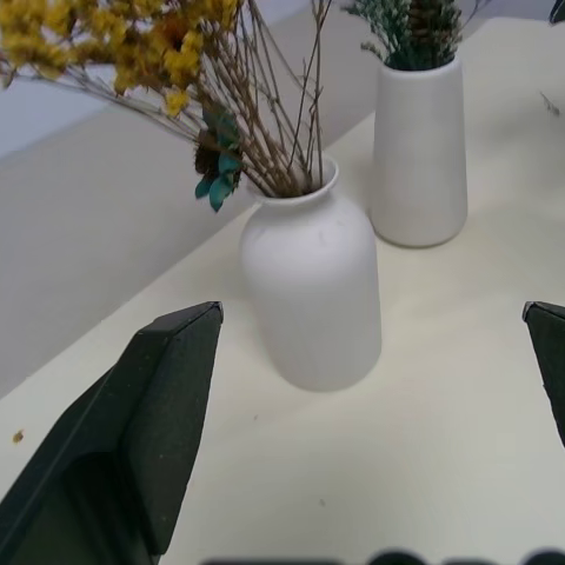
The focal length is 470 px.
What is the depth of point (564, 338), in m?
0.088
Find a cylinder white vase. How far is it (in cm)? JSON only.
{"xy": [417, 194], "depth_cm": 34.5}
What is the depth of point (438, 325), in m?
0.329
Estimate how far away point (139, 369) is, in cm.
6.9
